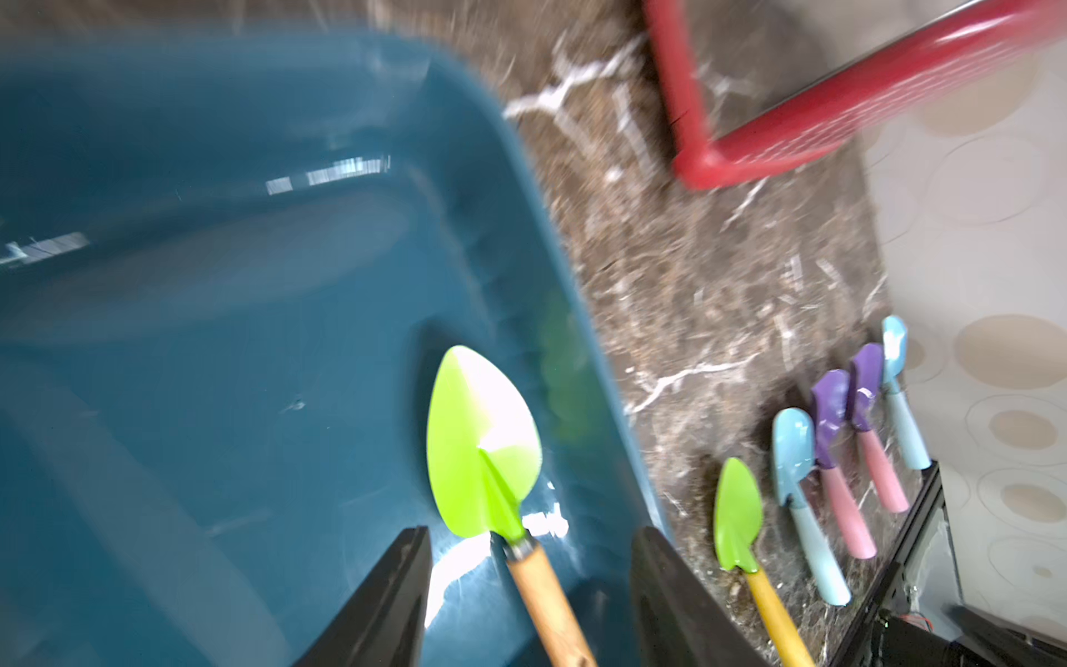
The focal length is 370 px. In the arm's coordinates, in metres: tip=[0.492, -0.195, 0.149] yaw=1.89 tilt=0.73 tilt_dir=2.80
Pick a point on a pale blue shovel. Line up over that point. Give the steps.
Pale blue shovel: pixel (794, 432)
Going straight down, the gripper lands at: (424, 454)
Gap right in the image: about 0.369 m
Gap up in the image: about -0.019 m, after correcting for the viewing angle (in raw pixels, the point is above the landing spot)
Image right, in the arm's axes = (cos(yaw), sin(yaw)) = (cos(1.89), sin(1.89)) = (-0.314, 0.949)
Image up, in the arm's axes = (-sin(yaw), cos(yaw)) = (-0.949, -0.314)
Move = gap right * image right + gap up * image up = 0.369 * (-0.314, 0.949) + (-0.019) * (-0.949, -0.314) = (-0.098, 0.356) m
Target = tip + move = (0.492, -0.195) + (-0.098, 0.356) = (0.394, 0.161) m
Distance to move = sqrt((-0.098)^2 + 0.356^2) = 0.369 m
Lined up before the move (within 0.02 m)? 0.369 >= 0.02, so no
